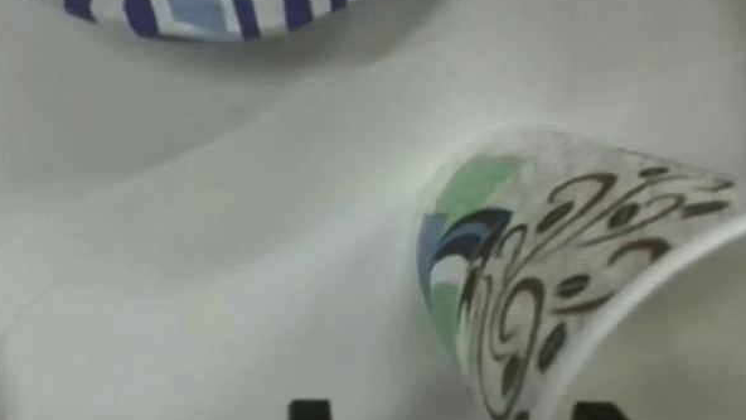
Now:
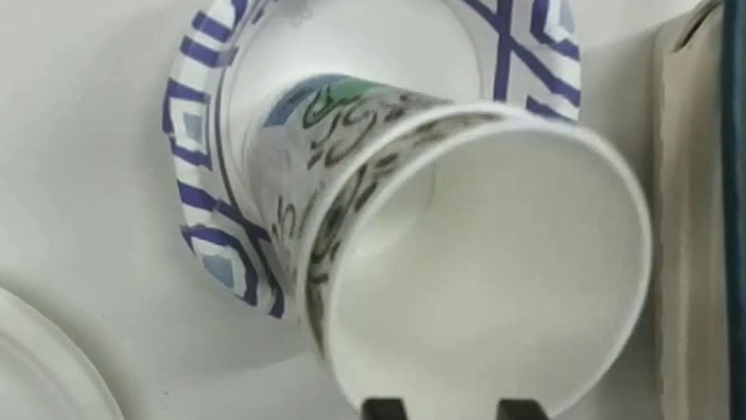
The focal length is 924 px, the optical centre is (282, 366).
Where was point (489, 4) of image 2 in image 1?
out of view
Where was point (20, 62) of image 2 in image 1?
out of view
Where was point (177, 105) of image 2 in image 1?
out of view
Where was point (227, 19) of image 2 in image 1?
out of view
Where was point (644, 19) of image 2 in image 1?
out of view
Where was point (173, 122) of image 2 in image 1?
out of view
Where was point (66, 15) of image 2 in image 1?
out of view
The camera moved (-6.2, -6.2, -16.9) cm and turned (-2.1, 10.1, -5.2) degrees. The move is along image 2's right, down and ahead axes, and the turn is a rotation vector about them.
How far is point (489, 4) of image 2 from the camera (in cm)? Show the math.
Same point in image 1: out of view, so can't triangulate
Depth by eye ≈ 31.7 cm
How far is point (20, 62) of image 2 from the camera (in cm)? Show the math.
Same point in image 1: out of view, so can't triangulate
Depth by eye ≈ 30.0 cm
